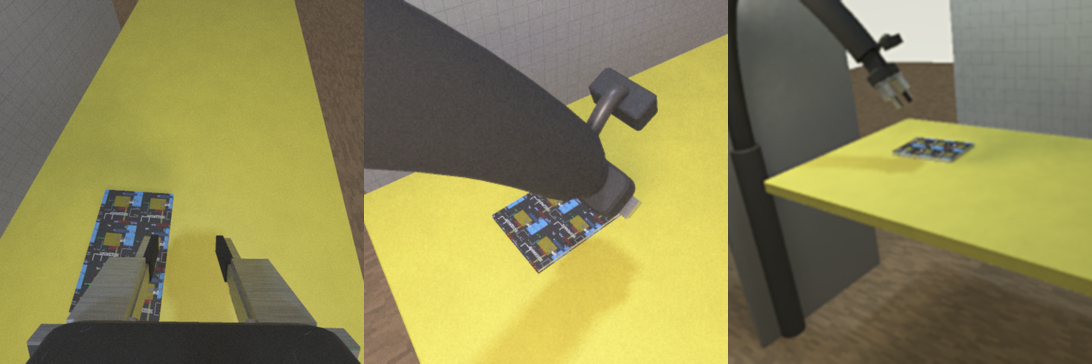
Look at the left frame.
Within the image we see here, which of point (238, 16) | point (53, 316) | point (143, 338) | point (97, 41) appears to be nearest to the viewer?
point (143, 338)

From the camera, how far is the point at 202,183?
0.29m

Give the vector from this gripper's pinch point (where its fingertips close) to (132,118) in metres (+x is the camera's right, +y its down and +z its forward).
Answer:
(-0.113, -0.186, 0.252)

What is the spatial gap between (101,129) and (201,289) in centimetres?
35.6

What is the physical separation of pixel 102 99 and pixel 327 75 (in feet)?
5.84

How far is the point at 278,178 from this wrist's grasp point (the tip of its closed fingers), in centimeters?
24.3

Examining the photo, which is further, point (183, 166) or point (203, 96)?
point (203, 96)

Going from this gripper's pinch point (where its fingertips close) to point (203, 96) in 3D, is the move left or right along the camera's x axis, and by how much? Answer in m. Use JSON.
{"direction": "right", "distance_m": 0.046}

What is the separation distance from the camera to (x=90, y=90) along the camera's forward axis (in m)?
0.42

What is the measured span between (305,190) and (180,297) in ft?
0.85

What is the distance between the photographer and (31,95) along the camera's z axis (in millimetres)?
564

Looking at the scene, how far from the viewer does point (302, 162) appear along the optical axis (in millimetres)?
300

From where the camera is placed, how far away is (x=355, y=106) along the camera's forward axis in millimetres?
1182

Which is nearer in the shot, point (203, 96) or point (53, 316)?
point (53, 316)

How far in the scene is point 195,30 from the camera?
50.6cm

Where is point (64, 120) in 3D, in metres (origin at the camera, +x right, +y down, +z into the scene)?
(-0.501, -0.261, 0.703)

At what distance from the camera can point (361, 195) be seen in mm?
915

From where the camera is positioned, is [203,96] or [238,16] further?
[238,16]

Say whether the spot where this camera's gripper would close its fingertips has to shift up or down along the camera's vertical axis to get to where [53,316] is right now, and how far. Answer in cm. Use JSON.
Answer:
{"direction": "down", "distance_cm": 13.9}

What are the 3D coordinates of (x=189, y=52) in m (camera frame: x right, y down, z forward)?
(0.023, -0.361, 0.461)

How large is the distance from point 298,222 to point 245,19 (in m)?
0.63

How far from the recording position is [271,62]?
0.42m

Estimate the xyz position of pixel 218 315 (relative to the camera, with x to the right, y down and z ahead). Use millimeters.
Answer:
(48, 173, 215)

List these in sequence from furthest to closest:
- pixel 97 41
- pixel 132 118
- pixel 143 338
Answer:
pixel 97 41, pixel 132 118, pixel 143 338

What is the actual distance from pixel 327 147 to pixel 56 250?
1.652 feet

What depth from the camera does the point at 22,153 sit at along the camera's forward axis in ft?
1.84

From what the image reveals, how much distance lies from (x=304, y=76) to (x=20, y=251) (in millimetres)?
670
